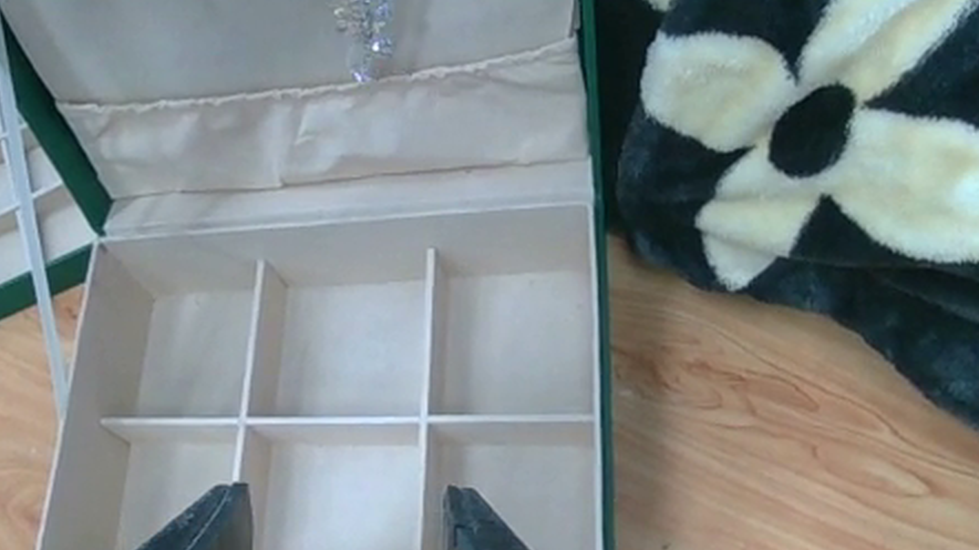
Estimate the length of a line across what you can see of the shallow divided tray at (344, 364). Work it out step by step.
Physical size ~ 22.9 cm
Opposite edges: (62, 432), (595, 408)
Size in pixels = sqrt((595 - 62)**2 + (432 - 408)**2) = 534 px
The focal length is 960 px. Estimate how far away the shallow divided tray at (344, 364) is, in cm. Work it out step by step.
Depth = focal length * physical size / size in pixels = 960 * 22.9 / 534 = 41.2 cm
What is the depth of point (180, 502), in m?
0.440
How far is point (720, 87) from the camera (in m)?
0.315
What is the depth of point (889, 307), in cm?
32.9
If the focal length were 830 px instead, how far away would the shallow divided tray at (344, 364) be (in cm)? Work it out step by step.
Depth = focal length * physical size / size in pixels = 830 * 22.9 / 534 = 35.6 cm
